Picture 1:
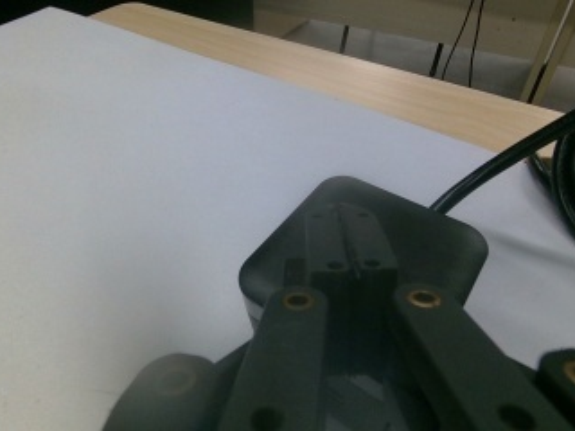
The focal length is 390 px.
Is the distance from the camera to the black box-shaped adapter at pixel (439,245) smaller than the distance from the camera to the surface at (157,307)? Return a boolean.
true
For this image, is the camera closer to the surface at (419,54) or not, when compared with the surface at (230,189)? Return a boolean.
false
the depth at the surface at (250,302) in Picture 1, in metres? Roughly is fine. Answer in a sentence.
It's roughly 0.10 metres from the lens.
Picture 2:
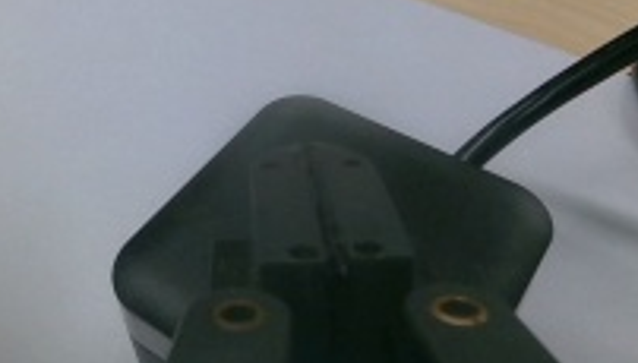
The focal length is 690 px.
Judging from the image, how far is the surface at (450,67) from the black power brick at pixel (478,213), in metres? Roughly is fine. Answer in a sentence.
It comes to 0.12 metres.
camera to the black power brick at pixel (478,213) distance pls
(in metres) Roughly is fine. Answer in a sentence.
That's 0.12 metres.
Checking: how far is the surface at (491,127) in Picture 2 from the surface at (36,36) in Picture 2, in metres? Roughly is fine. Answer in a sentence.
I get 0.17 metres.
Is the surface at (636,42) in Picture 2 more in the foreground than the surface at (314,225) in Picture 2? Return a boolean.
false
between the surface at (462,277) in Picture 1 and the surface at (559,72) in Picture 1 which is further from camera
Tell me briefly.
Probably the surface at (559,72) in Picture 1.
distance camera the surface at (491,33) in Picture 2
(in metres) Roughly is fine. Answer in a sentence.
The surface at (491,33) in Picture 2 sits about 0.25 metres away.
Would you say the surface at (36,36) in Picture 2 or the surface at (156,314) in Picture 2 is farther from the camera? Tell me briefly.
Farther: the surface at (36,36) in Picture 2
